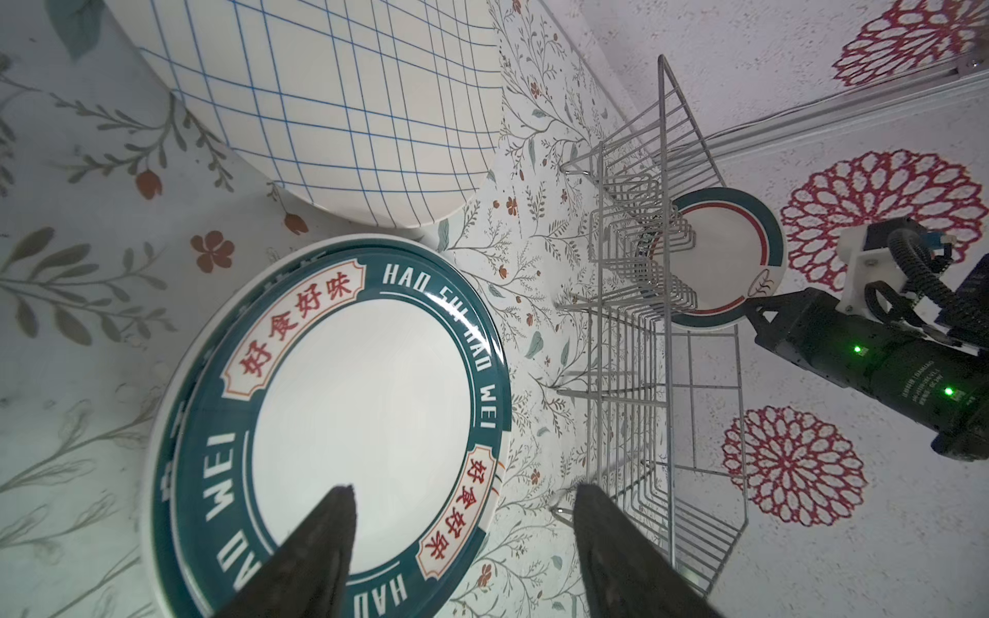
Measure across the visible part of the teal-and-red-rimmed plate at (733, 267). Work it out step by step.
True size ~ 16.9 cm
Edge pixels: (728, 188), (728, 325)
Size in pixels = 325 - 188 = 137 px
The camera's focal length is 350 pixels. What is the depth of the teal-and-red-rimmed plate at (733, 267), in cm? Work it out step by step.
Distance from the camera = focal length * true size / size in pixels = 350 * 16.9 / 137 = 43.2 cm
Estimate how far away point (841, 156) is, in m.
0.550
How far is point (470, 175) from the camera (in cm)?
26.1
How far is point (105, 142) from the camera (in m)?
0.128
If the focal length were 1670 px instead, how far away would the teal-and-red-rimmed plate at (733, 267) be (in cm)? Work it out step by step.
Distance from the camera = focal length * true size / size in pixels = 1670 * 16.9 / 137 = 206.0 cm
